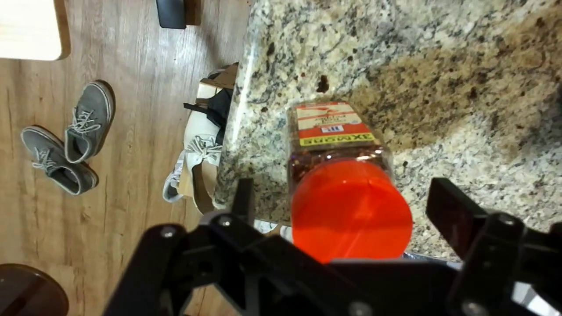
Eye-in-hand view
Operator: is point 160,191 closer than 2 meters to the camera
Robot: Yes
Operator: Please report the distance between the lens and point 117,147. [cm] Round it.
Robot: 126 centimeters
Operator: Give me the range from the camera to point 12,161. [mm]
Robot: 1295 millimeters
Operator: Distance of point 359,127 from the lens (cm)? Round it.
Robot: 20 centimeters
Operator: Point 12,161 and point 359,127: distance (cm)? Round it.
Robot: 158 centimeters
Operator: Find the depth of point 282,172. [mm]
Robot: 299 millimeters
